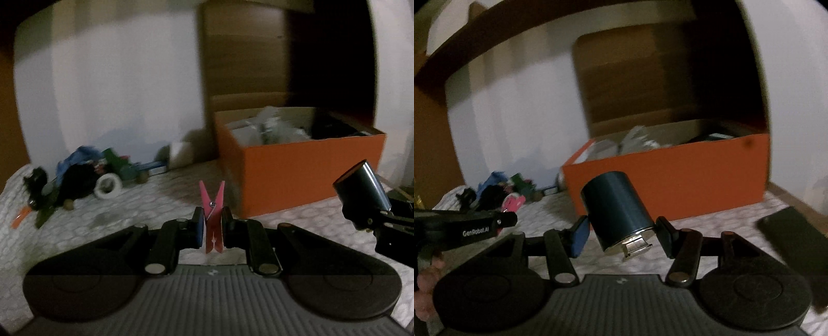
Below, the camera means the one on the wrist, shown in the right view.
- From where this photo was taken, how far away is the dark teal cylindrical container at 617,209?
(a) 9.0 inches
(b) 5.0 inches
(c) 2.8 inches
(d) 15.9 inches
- (b)
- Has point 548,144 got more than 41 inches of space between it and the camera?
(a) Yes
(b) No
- (b)
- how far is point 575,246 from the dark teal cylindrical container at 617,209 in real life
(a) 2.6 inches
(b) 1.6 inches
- (b)
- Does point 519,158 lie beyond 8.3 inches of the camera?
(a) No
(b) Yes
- (b)
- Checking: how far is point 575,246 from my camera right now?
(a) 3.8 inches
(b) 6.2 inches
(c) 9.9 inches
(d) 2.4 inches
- (a)
